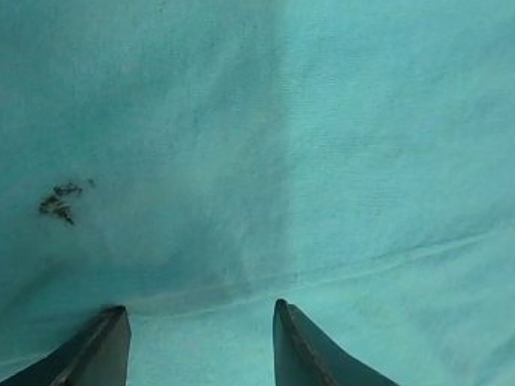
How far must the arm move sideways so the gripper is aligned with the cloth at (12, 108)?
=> left: 3.5 centimetres
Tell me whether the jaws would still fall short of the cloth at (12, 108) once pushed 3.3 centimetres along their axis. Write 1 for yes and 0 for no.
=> 0
